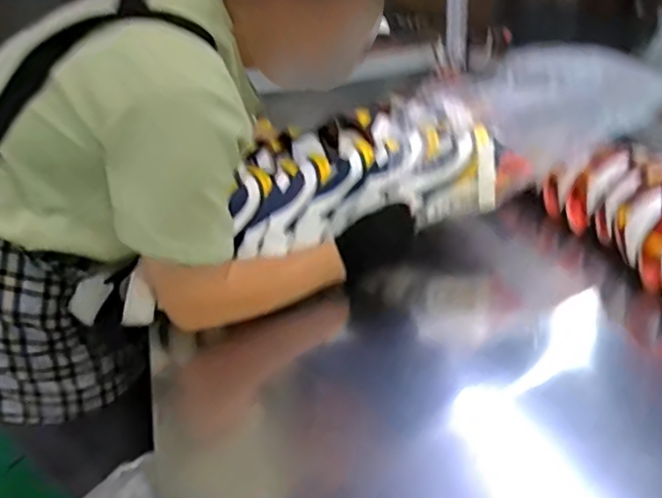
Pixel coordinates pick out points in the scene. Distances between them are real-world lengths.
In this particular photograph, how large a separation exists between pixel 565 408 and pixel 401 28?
5.768ft

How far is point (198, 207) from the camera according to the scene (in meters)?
0.696

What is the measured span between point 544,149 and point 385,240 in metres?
0.327

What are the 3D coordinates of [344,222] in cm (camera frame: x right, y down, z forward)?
(2.0, -3.8, 83.3)

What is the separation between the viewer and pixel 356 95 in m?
1.484

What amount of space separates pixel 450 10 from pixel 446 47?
89 millimetres

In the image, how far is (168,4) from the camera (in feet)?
2.087

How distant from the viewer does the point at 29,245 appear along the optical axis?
718mm

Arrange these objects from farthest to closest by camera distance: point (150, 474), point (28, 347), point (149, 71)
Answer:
1. point (150, 474)
2. point (28, 347)
3. point (149, 71)

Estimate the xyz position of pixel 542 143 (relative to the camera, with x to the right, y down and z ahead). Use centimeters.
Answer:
(34.1, -16.9, 91.3)

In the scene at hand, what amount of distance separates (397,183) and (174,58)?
34.8 cm

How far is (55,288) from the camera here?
769 millimetres

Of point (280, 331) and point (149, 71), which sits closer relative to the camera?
point (149, 71)

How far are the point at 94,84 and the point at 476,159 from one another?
0.486 meters

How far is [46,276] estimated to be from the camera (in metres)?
0.760

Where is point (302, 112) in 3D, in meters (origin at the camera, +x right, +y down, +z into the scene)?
(-0.065, -0.324, 1.394)

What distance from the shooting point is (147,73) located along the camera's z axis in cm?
60.2

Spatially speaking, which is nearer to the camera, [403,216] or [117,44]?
[117,44]

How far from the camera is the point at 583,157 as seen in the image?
89.0 cm

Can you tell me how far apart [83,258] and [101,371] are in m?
0.192

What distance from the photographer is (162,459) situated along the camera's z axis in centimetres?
83.6

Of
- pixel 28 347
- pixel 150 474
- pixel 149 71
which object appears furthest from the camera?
pixel 150 474

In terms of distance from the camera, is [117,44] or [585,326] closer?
[117,44]
